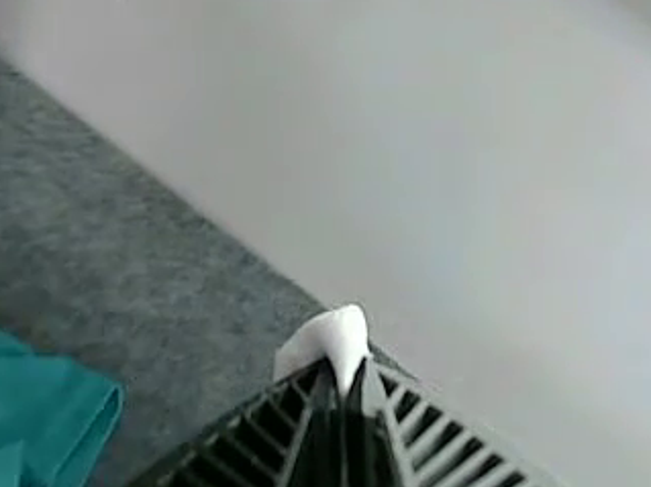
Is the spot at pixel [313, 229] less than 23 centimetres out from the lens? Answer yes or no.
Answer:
No
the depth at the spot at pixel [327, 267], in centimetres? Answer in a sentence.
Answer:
The camera sees the spot at pixel [327, 267] at a depth of 46.3 centimetres.
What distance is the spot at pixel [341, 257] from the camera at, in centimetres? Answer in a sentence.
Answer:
Seen from the camera, the spot at pixel [341, 257] lies at a depth of 45.8 centimetres.
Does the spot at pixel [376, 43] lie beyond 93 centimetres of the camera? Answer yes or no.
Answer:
No
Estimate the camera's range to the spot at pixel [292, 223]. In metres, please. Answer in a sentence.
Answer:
In this image, the depth of the spot at pixel [292, 223] is roughly 0.464 metres.
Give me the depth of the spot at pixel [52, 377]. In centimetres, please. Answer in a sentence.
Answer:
The distance between the lens and the spot at pixel [52, 377] is 34.8 centimetres.
